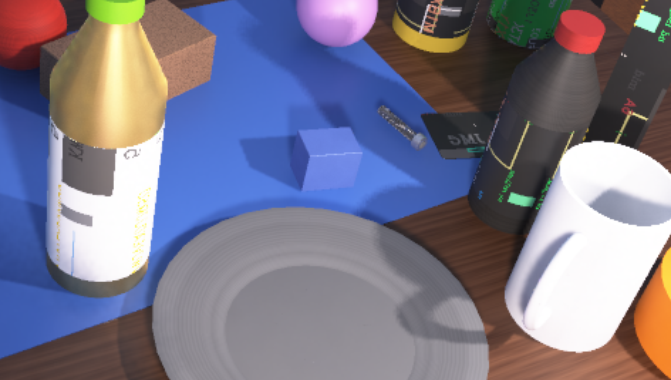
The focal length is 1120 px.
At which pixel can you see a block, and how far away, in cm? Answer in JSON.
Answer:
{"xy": [326, 158], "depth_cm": 78.0}

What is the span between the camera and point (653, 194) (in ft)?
2.35

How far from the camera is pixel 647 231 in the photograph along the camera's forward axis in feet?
2.17

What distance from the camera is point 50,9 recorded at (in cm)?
80.5

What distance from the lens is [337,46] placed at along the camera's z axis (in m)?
0.92

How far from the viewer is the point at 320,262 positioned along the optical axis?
740mm

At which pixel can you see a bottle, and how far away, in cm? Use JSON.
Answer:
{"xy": [104, 144], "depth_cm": 60.5}

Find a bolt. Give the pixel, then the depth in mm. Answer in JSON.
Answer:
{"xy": [404, 128], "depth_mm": 859}

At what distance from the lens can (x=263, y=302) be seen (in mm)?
706

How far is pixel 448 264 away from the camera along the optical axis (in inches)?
30.37

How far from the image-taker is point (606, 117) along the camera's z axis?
0.81 meters
